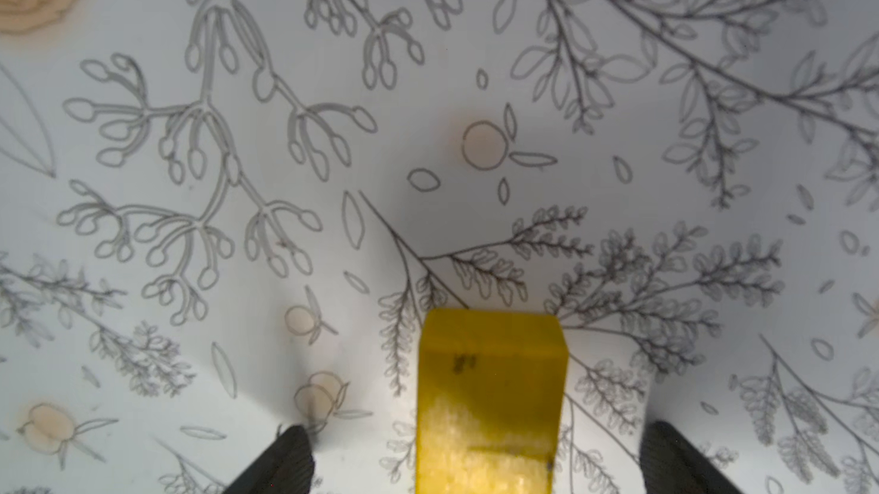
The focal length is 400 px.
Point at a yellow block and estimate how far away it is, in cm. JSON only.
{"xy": [492, 359], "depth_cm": 7.6}
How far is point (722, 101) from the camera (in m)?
0.077
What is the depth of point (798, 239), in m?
0.083
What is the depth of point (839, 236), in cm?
8.3
